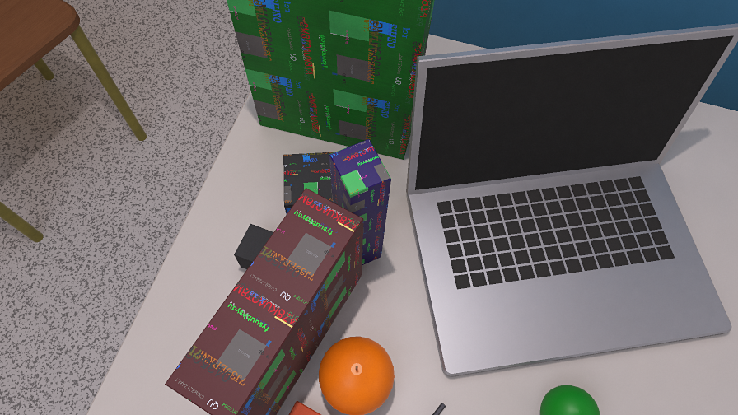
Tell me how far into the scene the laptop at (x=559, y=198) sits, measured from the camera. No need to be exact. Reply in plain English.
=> Relative to the camera, the laptop at (x=559, y=198) sits at a depth of 67 cm.
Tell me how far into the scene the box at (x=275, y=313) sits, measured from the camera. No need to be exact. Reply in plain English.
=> Relative to the camera, the box at (x=275, y=313) sits at a depth of 45 cm.
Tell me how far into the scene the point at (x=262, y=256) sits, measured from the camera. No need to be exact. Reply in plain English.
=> Relative to the camera, the point at (x=262, y=256) sits at a depth of 47 cm.
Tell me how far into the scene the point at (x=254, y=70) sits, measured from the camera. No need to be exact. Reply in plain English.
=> Relative to the camera, the point at (x=254, y=70) sits at a depth of 62 cm.
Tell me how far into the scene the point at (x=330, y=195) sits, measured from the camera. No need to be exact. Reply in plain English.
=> Relative to the camera, the point at (x=330, y=195) sits at a depth of 65 cm.
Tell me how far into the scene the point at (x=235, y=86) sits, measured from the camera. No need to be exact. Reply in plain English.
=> Relative to the camera, the point at (x=235, y=86) sits at a depth of 165 cm.
